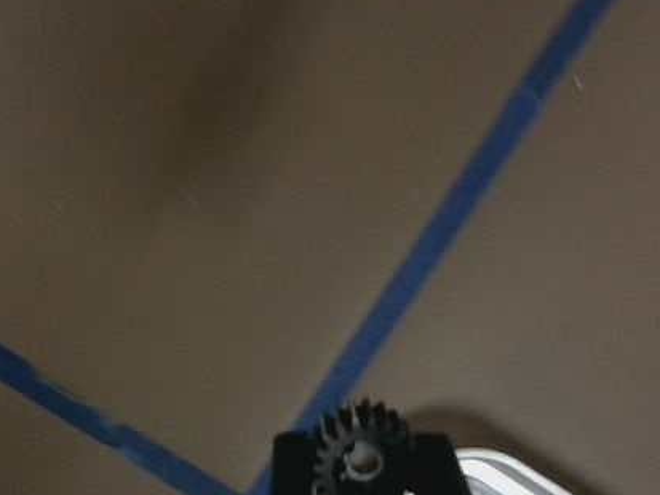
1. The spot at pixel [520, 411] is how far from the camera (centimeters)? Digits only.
25.0
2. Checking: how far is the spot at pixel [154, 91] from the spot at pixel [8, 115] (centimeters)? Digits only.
4.3
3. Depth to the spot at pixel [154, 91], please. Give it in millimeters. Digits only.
219
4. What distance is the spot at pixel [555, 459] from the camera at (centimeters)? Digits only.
25.5
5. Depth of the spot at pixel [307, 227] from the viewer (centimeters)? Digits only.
23.1
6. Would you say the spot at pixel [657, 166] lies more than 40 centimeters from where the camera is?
no
